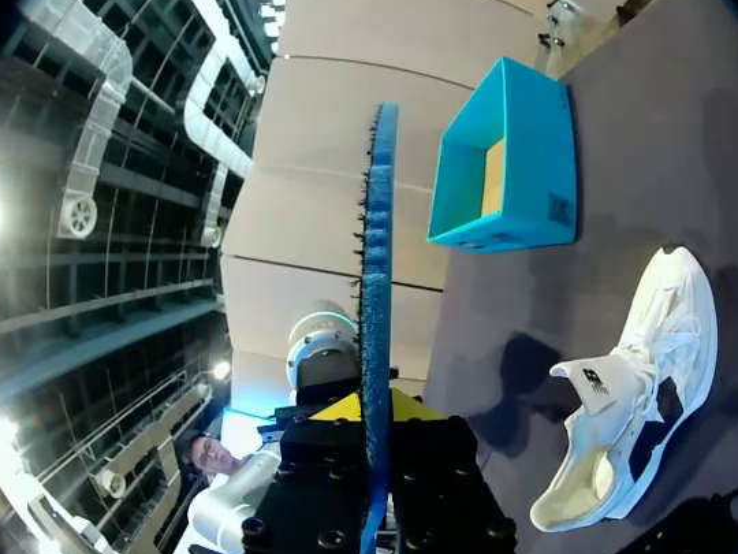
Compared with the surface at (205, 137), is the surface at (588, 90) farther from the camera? no
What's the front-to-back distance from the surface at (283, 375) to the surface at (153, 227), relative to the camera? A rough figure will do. By about 2.8 metres.
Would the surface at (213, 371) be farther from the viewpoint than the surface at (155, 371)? yes
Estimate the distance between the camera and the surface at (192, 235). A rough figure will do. 6.1 metres, roughly.
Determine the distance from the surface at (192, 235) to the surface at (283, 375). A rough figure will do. Looks like 5.8 metres.
